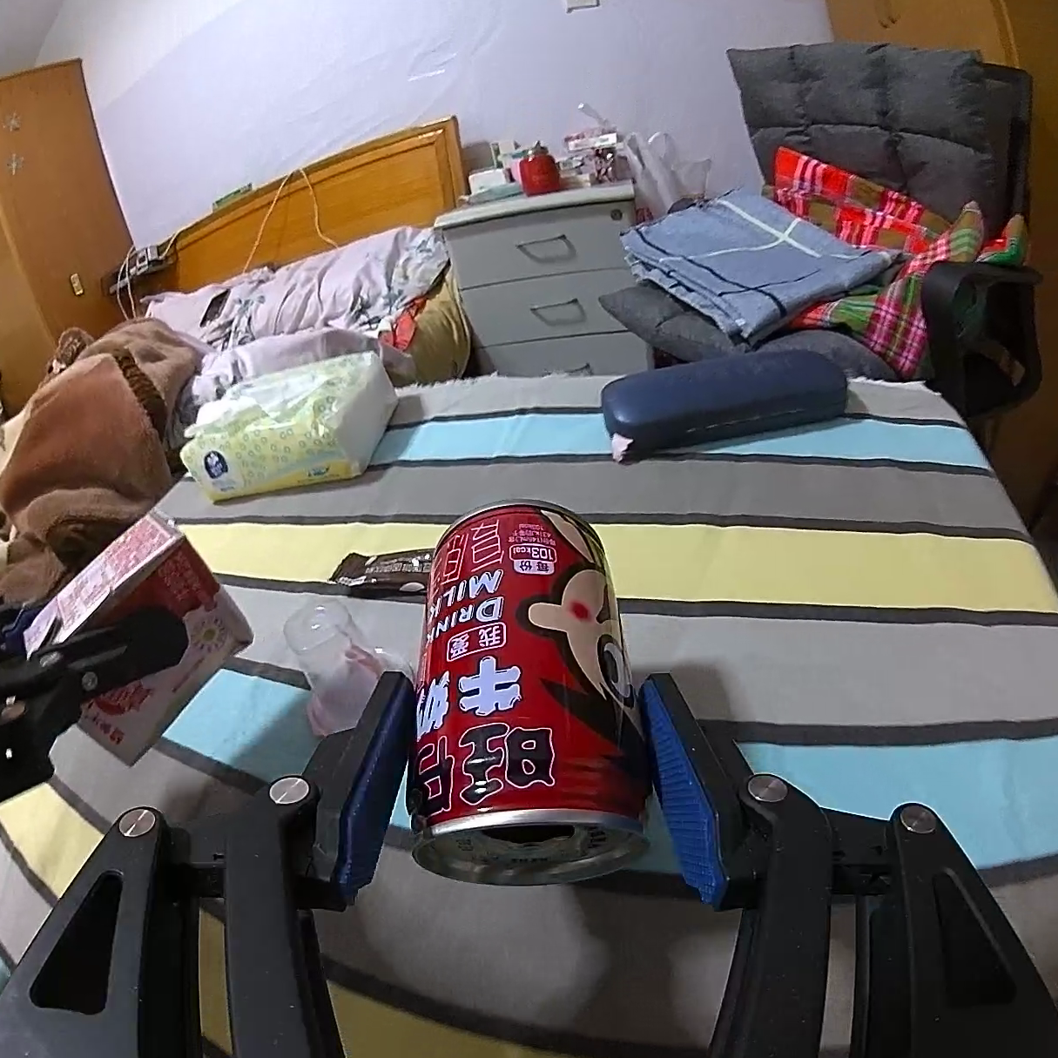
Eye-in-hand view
<question>how wide the red milk-drink can at (525, 675) is?</question>
<answer>Approximately 0.044 metres.</answer>
